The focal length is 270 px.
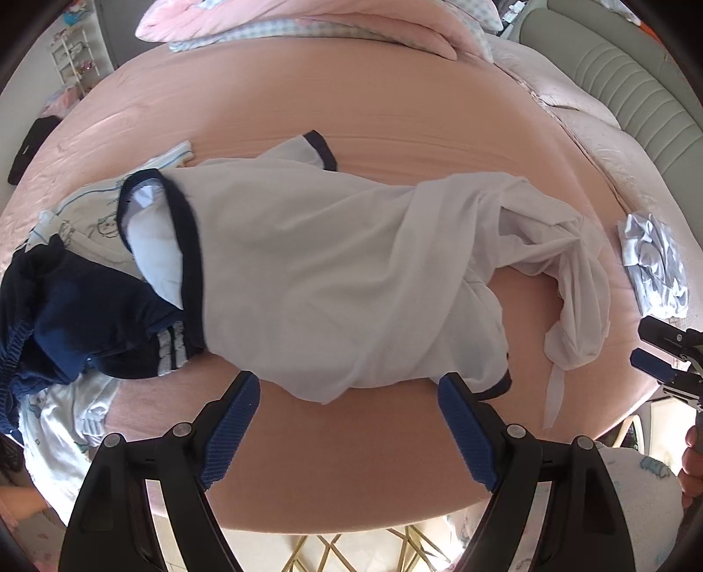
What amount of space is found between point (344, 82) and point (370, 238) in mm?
352

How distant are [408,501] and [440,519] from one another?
0.116 ft

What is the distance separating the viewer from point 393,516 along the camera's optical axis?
0.453 feet

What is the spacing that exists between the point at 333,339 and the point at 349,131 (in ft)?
0.82

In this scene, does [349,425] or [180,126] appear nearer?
[349,425]

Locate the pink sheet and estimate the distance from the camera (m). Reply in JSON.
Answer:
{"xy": [386, 110], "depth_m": 0.296}

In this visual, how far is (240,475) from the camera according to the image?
13.9cm

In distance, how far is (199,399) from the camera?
0.505 ft

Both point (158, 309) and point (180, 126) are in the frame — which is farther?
point (180, 126)

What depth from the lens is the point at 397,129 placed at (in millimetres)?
279

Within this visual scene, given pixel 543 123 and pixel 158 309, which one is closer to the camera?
pixel 158 309

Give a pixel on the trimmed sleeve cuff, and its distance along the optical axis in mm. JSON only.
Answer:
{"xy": [497, 387], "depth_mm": 155}

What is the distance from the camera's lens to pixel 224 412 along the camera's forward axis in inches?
3.10

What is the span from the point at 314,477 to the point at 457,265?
0.16 m

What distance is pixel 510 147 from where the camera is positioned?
0.972 feet

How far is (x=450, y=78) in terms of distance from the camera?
37.7 cm

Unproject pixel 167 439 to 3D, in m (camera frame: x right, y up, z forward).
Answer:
(-0.055, -0.043, 0.061)

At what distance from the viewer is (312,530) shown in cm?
13.0

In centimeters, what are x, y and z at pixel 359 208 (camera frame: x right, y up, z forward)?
(0.7, 5.4, 15.4)

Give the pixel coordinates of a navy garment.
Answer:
(74, 320)
